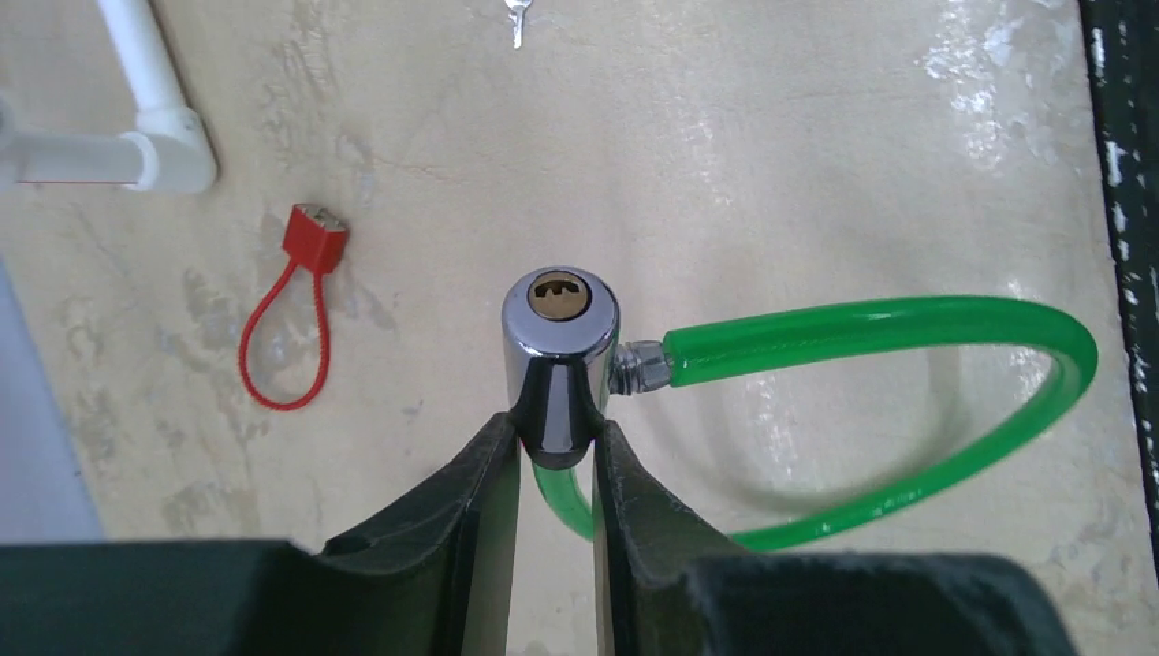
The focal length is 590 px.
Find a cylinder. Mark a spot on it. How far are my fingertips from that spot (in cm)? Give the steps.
Where the fingertips would meet: at (556, 429), depth ~ 14.8 cm
Cylinder: at (561, 308), depth ~ 10.6 cm
Forward = object depth - fingertip depth = 10.6 - 14.8 = -4.2 cm
Right of the fingertips ~ 0.3 cm
Down from the fingertips ~ -2.9 cm
Total distance = sqrt(forward**2 + right**2 + down**2) = sqrt((-4.2)**2 + 0.3**2 + (-2.9)**2) = 5.1 cm
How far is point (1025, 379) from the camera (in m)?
0.270
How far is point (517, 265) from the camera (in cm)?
33.2
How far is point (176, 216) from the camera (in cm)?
39.8
